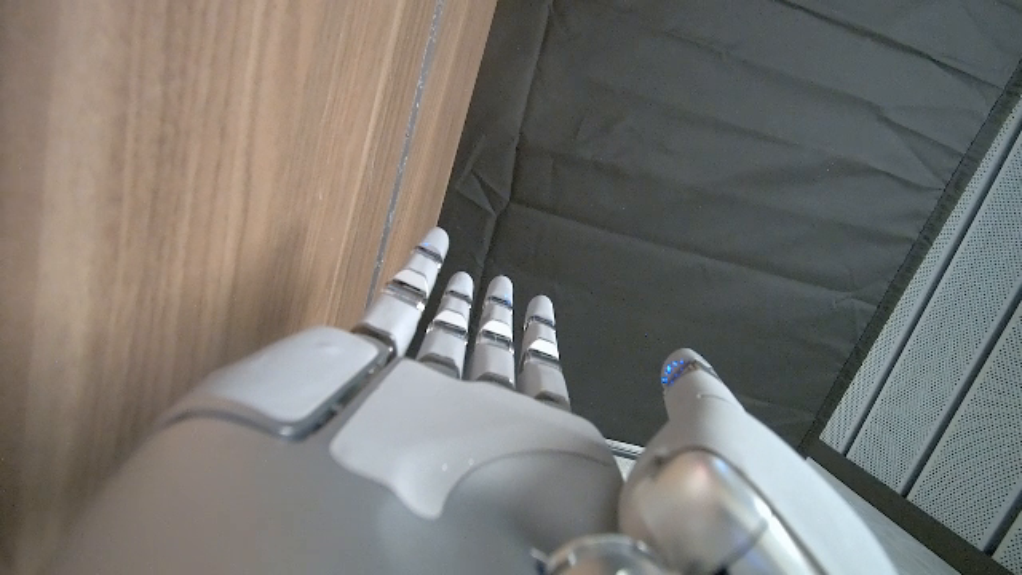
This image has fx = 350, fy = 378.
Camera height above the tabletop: 111 mm
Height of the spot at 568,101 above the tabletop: 148 mm
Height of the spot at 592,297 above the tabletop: 301 mm
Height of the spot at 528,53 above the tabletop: 66 mm
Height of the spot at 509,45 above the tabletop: 33 mm
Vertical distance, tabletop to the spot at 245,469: 86 mm
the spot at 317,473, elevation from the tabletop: 95 mm
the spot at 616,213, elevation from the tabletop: 287 mm
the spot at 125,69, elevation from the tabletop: 0 mm
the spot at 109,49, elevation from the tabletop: 0 mm
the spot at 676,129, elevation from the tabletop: 332 mm
